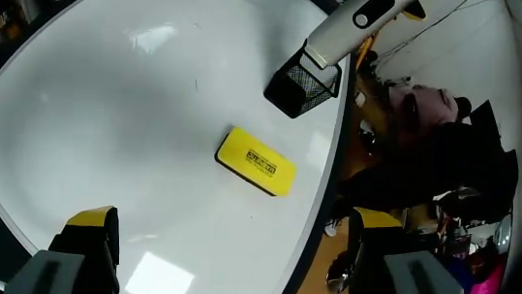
- Please work out how wide the yellow eraser at x=242, y=152 is.
- 0.053 m
